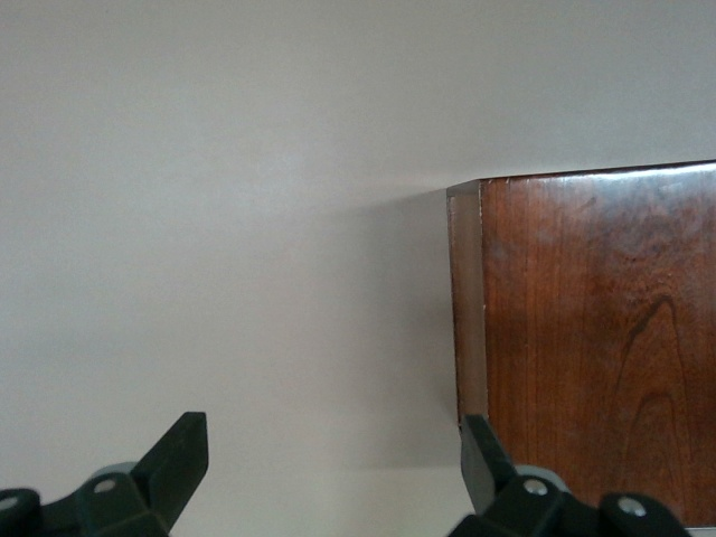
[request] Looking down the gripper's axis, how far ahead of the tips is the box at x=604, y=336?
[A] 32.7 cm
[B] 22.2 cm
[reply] B
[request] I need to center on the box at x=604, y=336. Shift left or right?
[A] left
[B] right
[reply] B
